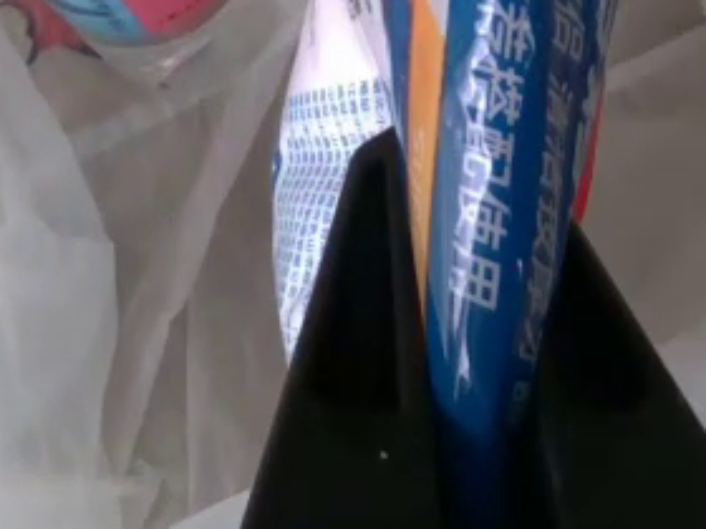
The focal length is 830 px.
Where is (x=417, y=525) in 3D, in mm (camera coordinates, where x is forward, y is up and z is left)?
(69, -22, -5)

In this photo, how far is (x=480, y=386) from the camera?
7.6 centimetres

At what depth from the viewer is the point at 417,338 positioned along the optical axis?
0.273 ft

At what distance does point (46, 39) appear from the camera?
0.245 meters

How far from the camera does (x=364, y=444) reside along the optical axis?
0.075 m

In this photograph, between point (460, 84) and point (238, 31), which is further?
point (238, 31)

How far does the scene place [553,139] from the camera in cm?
7.2

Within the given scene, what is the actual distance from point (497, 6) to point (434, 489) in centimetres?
4.2

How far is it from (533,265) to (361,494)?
2.5 centimetres

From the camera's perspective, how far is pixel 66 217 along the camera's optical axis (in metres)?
0.241

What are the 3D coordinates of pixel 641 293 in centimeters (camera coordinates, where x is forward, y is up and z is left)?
(23.5, -0.8, -8.3)

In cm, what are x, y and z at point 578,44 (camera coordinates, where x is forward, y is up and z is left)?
(7.0, 2.0, -2.0)

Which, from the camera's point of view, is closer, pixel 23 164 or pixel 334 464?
pixel 334 464

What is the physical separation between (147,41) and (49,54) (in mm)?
54

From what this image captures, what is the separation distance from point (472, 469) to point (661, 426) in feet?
0.059

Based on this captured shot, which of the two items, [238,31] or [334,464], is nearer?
[334,464]

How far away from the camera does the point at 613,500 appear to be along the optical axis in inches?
2.74

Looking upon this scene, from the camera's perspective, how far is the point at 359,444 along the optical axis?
0.246ft

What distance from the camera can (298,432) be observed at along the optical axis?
0.249 ft

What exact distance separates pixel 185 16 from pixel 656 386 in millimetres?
161
